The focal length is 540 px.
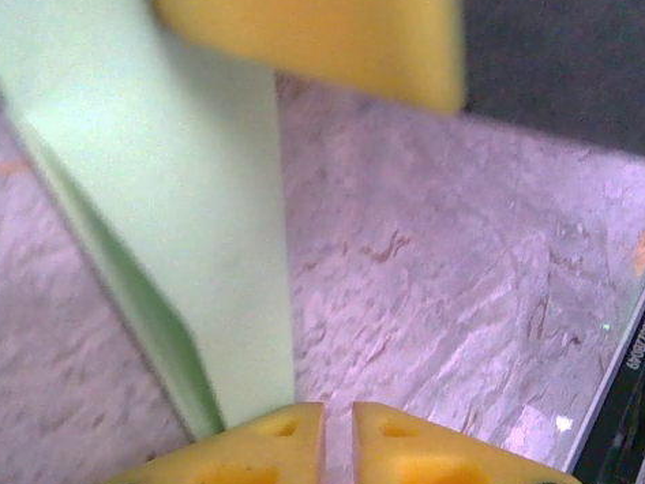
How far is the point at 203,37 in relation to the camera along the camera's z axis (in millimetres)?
61

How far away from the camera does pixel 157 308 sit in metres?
0.074

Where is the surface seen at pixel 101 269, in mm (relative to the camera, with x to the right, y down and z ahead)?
(-28, 3, 67)

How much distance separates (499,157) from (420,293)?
0.152 feet

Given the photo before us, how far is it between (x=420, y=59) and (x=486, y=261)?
0.346 ft

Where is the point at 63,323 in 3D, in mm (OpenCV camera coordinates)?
(-31, 10, 65)

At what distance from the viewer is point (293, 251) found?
0.299ft

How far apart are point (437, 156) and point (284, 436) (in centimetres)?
6.9

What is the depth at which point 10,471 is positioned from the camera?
63 mm

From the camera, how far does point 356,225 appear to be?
0.102 m

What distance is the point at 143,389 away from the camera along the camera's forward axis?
7.4cm

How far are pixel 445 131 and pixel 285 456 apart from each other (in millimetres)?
79

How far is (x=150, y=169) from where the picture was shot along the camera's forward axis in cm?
7.0

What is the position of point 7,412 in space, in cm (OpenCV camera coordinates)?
(-3.6, 2.0, 6.2)

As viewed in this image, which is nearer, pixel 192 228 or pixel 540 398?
pixel 192 228

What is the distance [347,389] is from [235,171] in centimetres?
5.1

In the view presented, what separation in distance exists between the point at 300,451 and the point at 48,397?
0.033 metres

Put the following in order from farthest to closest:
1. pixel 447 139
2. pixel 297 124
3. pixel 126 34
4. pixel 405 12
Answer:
pixel 447 139
pixel 297 124
pixel 126 34
pixel 405 12

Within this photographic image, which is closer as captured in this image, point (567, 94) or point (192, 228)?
point (567, 94)

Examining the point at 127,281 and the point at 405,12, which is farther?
the point at 127,281

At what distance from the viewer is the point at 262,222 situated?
8.5 centimetres

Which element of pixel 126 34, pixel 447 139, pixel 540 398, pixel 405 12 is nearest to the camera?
pixel 405 12

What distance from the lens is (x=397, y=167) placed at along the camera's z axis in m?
0.109
